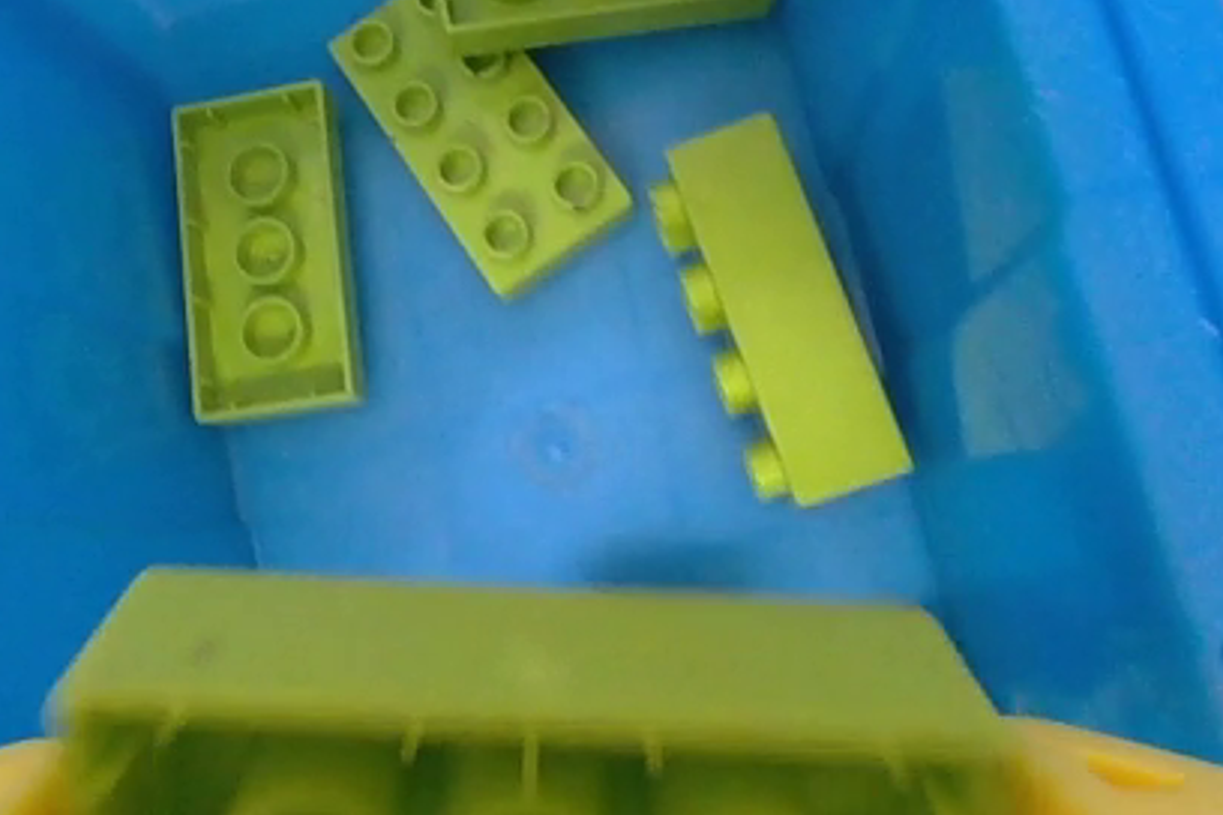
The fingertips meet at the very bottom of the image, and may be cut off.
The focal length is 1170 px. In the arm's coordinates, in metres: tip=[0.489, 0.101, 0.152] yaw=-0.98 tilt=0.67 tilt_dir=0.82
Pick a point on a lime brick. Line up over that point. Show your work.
Lime brick: pixel (514, 762)
Going straight down, the gripper lands at: (530, 785)
Error right in the image ~ 0.001 m
Error up in the image ~ 0.004 m
Image right, in the arm's axes = (cos(yaw), sin(yaw)) = (cos(-0.98), sin(-0.98)) = (0.557, -0.830)
Image up, in the arm's axes = (-sin(yaw), cos(yaw)) = (0.830, 0.557)
Move = error right * image right + error up * image up = 0.001 * (0.557, -0.830) + 0.004 * (0.830, 0.557) = (0.004, 0.001) m
Target = tip + move = (0.489, 0.101) + (0.004, 0.001) = (0.493, 0.102) m
Length of the move = sqrt(0.004**2 + 0.001**2) = 0.004 m
Already lined up (within 0.02 m)? 0.004 < 0.02, so yes
